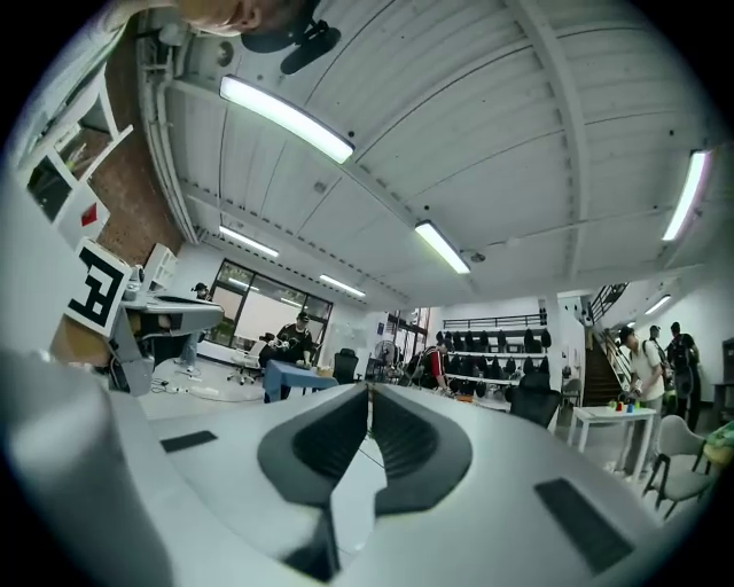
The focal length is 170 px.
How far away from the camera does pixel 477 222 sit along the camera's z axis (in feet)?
6.37

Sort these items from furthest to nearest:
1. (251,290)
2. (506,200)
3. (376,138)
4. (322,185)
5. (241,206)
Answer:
(251,290) → (241,206) → (322,185) → (506,200) → (376,138)

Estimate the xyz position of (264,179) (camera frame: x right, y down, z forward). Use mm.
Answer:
(-1424, -1583, 1832)

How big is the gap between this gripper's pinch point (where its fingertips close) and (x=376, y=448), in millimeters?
655

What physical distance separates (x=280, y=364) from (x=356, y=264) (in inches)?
96.74

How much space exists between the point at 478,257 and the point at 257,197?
3.31m

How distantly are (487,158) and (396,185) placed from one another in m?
0.99

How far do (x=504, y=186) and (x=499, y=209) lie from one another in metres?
0.32

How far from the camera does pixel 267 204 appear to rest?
2301 mm

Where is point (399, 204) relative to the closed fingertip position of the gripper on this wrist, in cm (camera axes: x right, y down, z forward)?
(35.5, -118.4, 183.1)

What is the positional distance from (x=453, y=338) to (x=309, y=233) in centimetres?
333.2

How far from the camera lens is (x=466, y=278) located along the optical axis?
3168 mm

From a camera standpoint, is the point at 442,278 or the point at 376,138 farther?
the point at 442,278

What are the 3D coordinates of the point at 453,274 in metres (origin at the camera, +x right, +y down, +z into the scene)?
(1.544, -0.434, 3.045)

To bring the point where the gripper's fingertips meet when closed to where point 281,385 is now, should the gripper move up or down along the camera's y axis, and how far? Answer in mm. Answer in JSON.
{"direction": "down", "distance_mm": 936}

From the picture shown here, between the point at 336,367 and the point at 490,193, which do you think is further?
the point at 336,367

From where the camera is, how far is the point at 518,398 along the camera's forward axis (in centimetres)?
122.8

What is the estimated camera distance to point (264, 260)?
4246 millimetres

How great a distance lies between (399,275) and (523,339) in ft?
8.84

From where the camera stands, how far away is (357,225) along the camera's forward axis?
8.251ft

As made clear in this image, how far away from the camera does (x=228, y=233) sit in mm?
2508

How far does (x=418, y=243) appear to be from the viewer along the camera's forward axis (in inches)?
104.35

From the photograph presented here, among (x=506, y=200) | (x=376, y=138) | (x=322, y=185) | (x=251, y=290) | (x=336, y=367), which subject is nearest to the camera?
(x=376, y=138)

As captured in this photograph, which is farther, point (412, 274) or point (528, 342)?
point (412, 274)

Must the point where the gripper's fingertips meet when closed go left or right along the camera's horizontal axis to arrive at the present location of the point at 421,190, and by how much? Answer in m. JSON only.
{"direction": "right", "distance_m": 0.577}

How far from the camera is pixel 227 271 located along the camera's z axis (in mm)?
3734

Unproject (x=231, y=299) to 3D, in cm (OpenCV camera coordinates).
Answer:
(-362.8, 5.3, 378.0)
